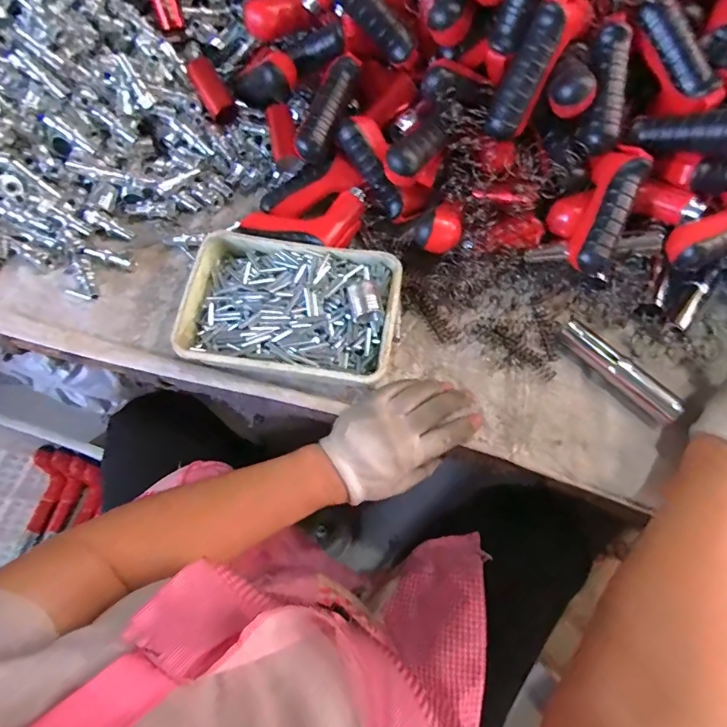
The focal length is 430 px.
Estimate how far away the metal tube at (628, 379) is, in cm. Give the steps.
Edge pixels: (562, 327), (678, 418)
True size ≈ 14.3 cm
Apparent size = √((678 − 562)² + (418 − 327)²) = 147 px
Depth = focal length × true size / apparent size = 430 × 14.3 / 147 = 41.8 cm
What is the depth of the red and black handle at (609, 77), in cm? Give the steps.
Edge pixels: (618, 18), (594, 155)
True size ≈ 12.9 cm
Apparent size = √((618 − 594)² + (155 − 18)²) = 139 px
Depth = focal length × true size / apparent size = 430 × 12.9 / 139 = 39.9 cm
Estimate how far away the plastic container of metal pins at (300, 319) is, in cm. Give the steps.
Edge pixels: (182, 294), (399, 323)
True size ≈ 21.2 cm
Apparent size = √((399 − 182)² + (323 − 294)²) = 219 px
Depth = focal length × true size / apparent size = 430 × 21.2 / 219 = 41.6 cm
